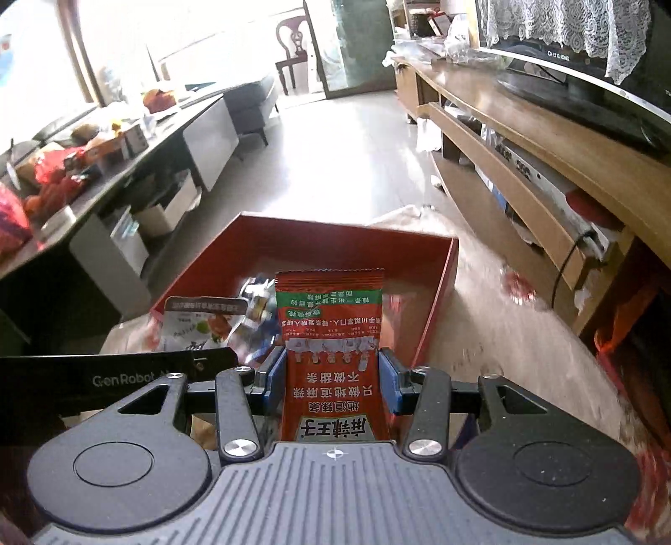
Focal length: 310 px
Could you figure out which of point (388, 155) and the spicy snack packet at (334, 356) is farther away?
point (388, 155)
Now determine: point (308, 63) or point (270, 134), which is farther from the camera?
point (308, 63)
Camera distance of point (269, 213)? A rough figure will do.
108 centimetres
Point (328, 62) and point (348, 384): which of them is farther from the lens?
point (328, 62)
Say the depth of point (200, 396). A rough figure will do.
9 centimetres
How far is the spicy snack packet at (334, 356) away from point (269, 213)? A rough figure will do.
102 centimetres
